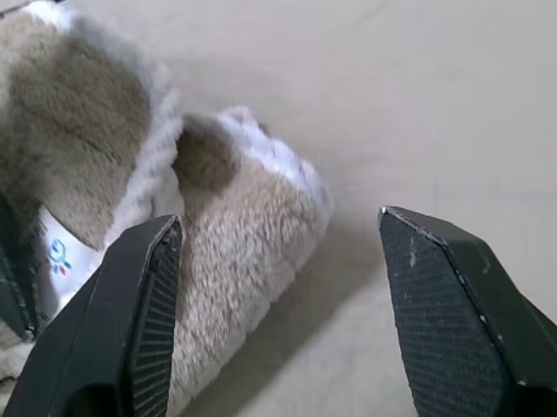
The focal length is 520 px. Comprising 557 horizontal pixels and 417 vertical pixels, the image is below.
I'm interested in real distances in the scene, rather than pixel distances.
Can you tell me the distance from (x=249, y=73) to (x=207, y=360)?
0.143 m

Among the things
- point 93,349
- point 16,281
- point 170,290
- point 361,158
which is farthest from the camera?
point 361,158

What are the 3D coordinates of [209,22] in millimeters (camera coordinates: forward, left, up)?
(268, 36, 98)

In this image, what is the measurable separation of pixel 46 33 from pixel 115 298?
13.8 centimetres

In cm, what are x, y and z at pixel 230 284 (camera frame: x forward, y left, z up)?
(15.3, 1.4, -2.2)

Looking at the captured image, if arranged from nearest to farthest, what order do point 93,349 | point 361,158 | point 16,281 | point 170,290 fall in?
point 93,349 < point 170,290 < point 16,281 < point 361,158

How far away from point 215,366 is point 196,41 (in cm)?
17.3

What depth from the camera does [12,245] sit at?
146mm

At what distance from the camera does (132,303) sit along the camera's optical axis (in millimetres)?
68

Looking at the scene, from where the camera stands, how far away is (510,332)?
0.220 feet

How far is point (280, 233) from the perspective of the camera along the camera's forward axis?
0.513ft

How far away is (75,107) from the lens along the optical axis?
6.44 inches

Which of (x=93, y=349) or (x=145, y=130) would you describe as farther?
(x=145, y=130)

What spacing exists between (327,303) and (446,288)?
0.096 metres

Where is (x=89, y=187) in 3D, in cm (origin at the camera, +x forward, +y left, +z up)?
(15.7, 5.8, 0.7)

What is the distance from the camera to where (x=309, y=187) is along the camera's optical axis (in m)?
0.160

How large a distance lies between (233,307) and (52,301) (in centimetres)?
5.2

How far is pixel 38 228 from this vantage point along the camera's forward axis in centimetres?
15.5

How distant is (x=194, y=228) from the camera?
6.39 inches

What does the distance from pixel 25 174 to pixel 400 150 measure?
0.459 feet

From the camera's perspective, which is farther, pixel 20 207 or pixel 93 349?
pixel 20 207

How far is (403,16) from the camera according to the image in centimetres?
25.9

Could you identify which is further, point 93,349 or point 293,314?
point 293,314
